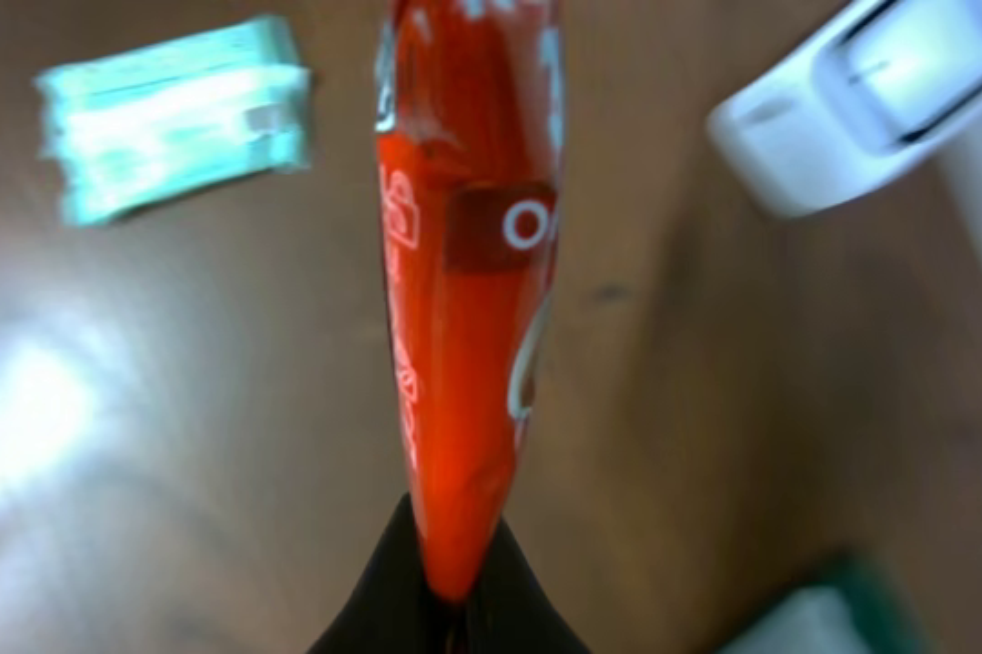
If a zoomed-in crop is centered on the white scanner and I want it on the red sachet @ [448, 311] instead, which way do I slide the crop, right or left? -> Left.
Which of the red sachet @ [448, 311] or the white scanner would a right-to-left scan of the image pass over second? -> The red sachet.
If you slide a sheet of paper down over the printed photo from its top edge, which of the pale green pouch or the red sachet @ [448, 311] gets hidden first? -> The pale green pouch.
If you covered the half of the photo that does show the pale green pouch, which half would stay visible, right or left? -> Right.
If the goal is to get the pale green pouch farther from the photo's vertical midline, should I tap its left or right side? -> Right.
